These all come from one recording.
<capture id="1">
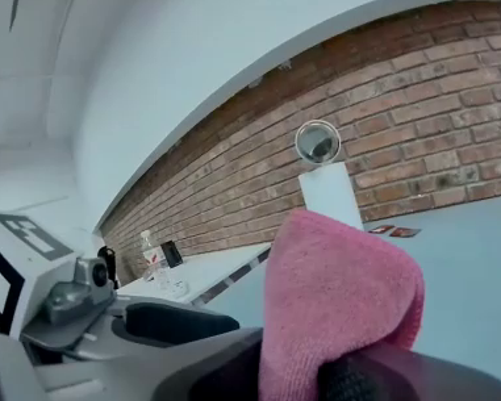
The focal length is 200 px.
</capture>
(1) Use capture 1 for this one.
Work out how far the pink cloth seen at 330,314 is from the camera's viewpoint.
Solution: 67 mm
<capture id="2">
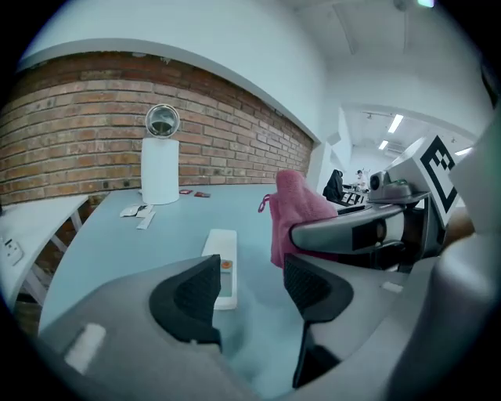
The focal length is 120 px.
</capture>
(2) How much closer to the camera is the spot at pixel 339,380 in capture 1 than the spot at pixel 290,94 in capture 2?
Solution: 744 mm
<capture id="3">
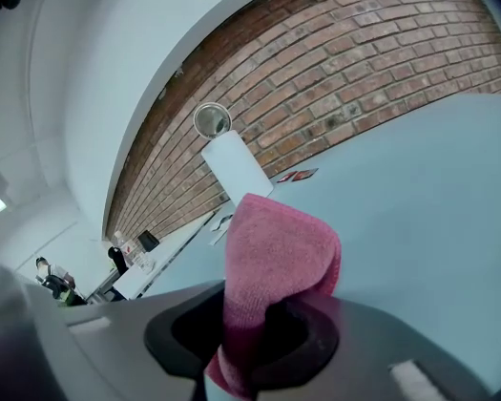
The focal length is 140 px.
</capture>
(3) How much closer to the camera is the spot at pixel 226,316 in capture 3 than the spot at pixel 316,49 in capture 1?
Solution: 574 mm
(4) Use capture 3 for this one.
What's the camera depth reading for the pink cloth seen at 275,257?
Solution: 82 mm
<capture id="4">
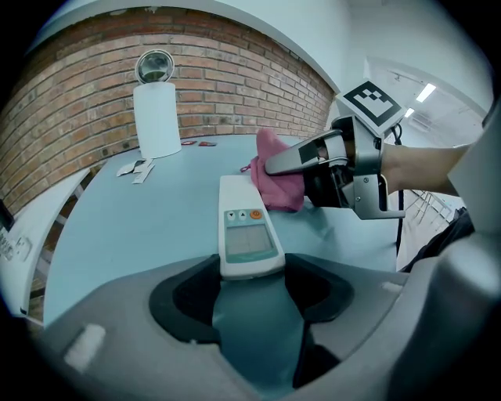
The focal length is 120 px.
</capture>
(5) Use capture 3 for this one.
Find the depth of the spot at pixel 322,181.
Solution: 290 mm
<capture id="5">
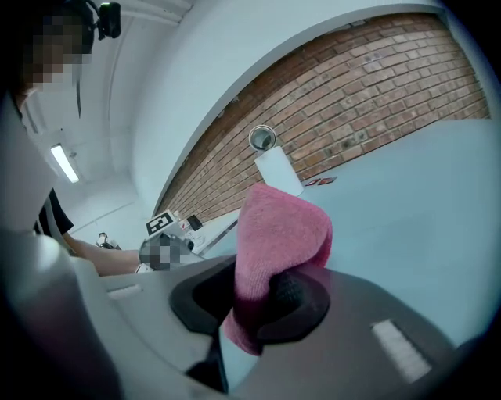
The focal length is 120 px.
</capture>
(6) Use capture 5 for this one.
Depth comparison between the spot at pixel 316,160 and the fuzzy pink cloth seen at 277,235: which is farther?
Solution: the spot at pixel 316,160
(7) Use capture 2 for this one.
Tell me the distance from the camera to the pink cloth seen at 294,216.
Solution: 111 mm
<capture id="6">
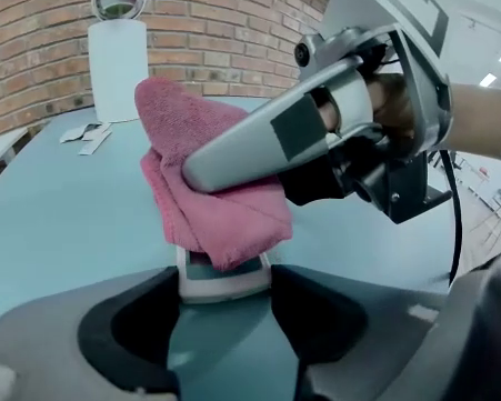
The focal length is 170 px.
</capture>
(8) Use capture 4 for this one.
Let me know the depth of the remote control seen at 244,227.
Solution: 109 mm
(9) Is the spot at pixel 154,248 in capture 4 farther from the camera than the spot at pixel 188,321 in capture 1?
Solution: no
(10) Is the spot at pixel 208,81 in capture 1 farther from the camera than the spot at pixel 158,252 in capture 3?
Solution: yes
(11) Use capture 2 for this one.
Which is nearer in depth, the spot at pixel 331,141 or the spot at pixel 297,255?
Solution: the spot at pixel 297,255
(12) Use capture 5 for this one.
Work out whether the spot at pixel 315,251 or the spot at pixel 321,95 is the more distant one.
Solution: the spot at pixel 321,95
